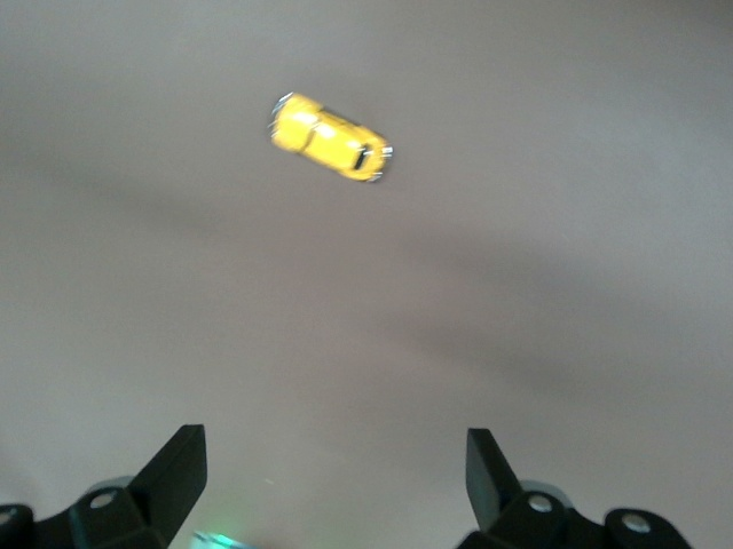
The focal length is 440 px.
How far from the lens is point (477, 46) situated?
0.396 m

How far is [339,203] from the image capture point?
0.448m

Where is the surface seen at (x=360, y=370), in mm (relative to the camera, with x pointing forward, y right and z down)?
(508, -11, 107)

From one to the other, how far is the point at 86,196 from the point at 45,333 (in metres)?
0.178

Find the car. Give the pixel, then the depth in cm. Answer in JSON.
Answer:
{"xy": [331, 138], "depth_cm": 39.5}

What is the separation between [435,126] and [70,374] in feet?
1.656

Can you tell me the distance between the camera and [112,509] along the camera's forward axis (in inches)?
4.07

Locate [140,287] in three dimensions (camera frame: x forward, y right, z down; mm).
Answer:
(484, -252, 13)

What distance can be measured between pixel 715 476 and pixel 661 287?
270 millimetres

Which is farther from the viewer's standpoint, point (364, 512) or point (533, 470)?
point (364, 512)

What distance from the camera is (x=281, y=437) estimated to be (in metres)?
0.544

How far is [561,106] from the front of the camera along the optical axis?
410 mm

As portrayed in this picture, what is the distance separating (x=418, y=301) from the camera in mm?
477

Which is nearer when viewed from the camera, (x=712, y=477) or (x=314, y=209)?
(x=314, y=209)

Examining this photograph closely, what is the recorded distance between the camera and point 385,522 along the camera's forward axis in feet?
1.914

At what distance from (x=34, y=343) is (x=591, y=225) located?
2.069ft

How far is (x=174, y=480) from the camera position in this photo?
126 mm

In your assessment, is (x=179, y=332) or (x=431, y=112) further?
(x=179, y=332)
